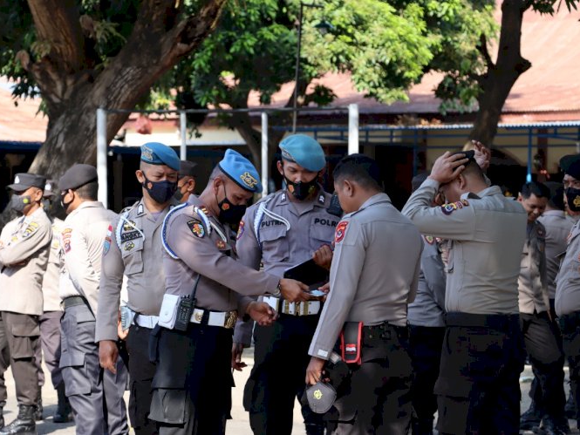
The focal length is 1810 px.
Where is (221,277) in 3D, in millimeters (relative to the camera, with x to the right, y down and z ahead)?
(-339, 300, 9038)

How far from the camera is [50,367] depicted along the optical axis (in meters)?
15.5

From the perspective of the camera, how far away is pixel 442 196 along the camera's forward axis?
11440 mm

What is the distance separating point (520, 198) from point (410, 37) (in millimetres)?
19247

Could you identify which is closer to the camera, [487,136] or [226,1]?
[226,1]

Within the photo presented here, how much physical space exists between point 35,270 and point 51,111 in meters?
10.2

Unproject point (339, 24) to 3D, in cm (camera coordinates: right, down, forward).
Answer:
(94, -364, 3425)

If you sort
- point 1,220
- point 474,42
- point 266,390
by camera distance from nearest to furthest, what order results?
point 266,390 < point 1,220 < point 474,42

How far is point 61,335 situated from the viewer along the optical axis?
508 inches

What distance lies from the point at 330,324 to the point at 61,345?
459 cm

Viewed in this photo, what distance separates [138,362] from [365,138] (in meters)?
35.9

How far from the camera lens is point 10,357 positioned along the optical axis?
47.6 ft

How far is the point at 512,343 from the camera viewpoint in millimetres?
9934

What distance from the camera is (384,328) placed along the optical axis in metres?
8.85

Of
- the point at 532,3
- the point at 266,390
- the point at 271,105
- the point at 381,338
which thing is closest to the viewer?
the point at 381,338

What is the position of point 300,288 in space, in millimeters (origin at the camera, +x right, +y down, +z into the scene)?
(54, 366, 9390)

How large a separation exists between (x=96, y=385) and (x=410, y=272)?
155 inches

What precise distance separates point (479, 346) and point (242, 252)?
187 centimetres

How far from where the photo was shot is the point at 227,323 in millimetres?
9401

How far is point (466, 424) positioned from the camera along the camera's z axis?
32.4 feet

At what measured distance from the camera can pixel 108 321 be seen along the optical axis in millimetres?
10273

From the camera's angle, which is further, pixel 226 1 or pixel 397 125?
pixel 397 125

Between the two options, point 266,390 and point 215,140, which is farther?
point 215,140
